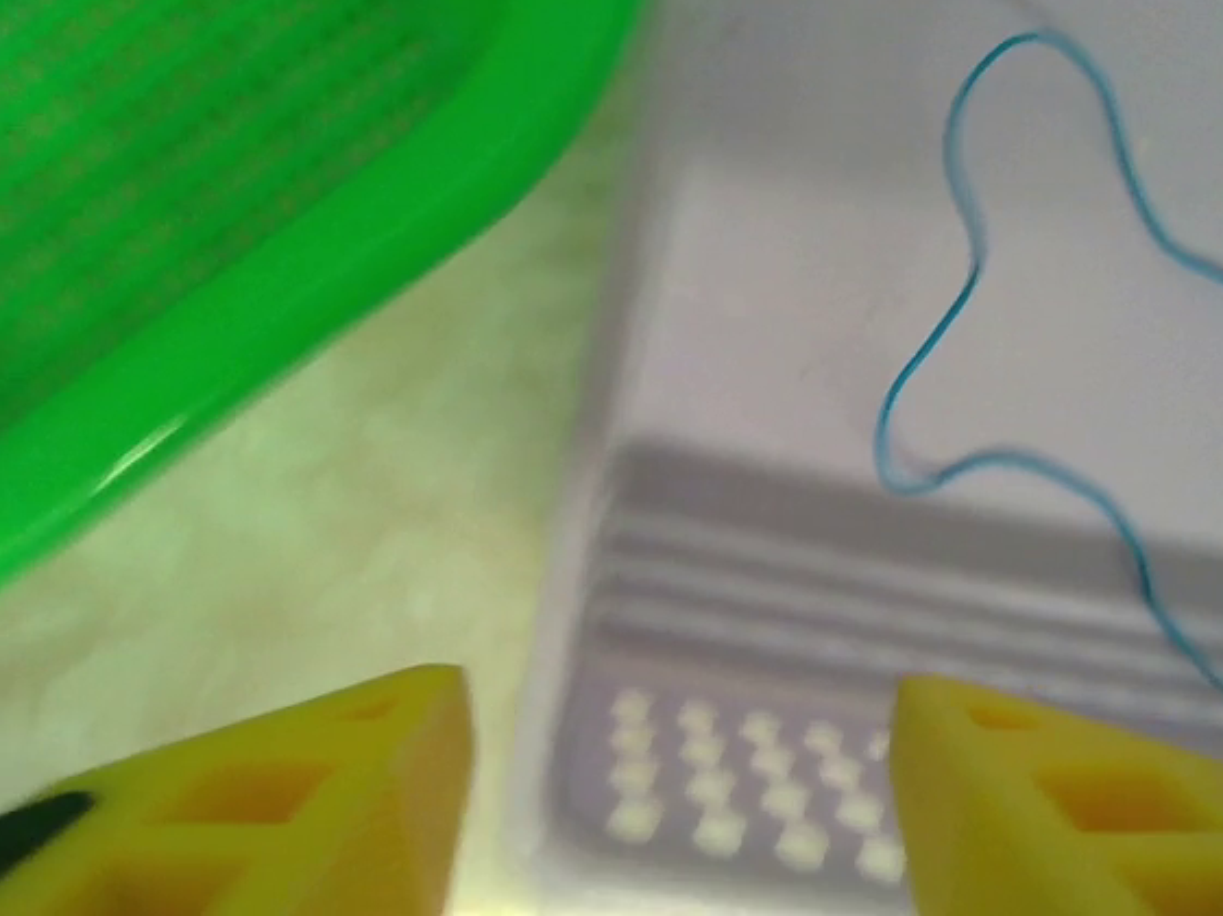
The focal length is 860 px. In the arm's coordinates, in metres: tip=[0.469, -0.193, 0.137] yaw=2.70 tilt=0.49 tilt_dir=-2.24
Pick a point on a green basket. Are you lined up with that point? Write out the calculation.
Green basket: at (280, 81)
Spot straight below the gripper: (623, 548)
Offset right in the image ≈ -0.082 m
Offset up in the image ≈ 0.111 m
Image right, in the arm's axes = (cos(yaw), sin(yaw)) = (cos(2.70), sin(2.70)) = (-0.904, 0.427)
Image up, in the arm's axes = (-sin(yaw), cos(yaw)) = (-0.427, -0.904)
Move = offset right * image right + offset up * image up = -0.082 * (-0.904, 0.427) + 0.111 * (-0.427, -0.904) = (0.027, -0.135) m
Goal = tip + move = (0.469, -0.193) + (0.027, -0.135) = (0.496, -0.328) m
Length of the move = sqrt(0.027^2 + (-0.135)^2) = 0.138 m
Lined up (within 0.02 m)? 0.138 >= 0.02, so no
